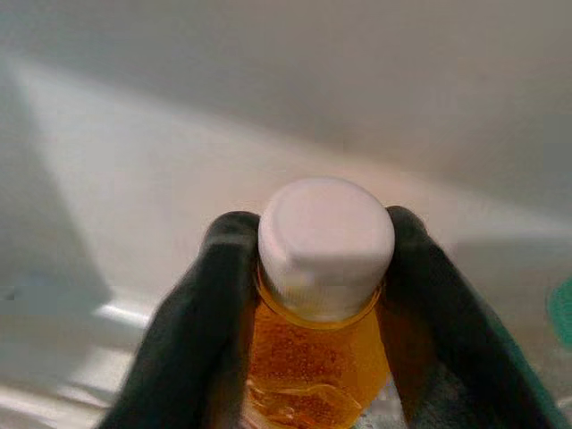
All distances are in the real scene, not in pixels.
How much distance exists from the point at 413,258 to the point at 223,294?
0.122 ft

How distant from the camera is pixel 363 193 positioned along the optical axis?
0.082 m

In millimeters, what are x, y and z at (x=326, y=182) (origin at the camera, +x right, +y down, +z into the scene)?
(10, -7, 84)

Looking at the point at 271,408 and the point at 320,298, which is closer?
the point at 320,298

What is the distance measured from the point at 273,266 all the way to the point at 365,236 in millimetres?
20

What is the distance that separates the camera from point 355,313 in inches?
3.12

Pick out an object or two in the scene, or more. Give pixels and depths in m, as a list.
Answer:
- white cap [326, 244]: 0.071 m

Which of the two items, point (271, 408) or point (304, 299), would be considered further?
point (271, 408)

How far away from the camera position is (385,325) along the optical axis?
8.0 centimetres

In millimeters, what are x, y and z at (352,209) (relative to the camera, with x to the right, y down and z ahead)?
(15, 0, 78)

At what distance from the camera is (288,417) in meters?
0.103

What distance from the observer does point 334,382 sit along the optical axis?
97 millimetres

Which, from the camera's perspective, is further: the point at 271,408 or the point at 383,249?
the point at 271,408

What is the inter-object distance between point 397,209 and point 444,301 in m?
0.030

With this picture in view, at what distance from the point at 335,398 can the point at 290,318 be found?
0.126 feet

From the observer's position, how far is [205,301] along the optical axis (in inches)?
2.44

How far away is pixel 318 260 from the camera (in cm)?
6.9

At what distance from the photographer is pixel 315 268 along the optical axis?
6.9 cm
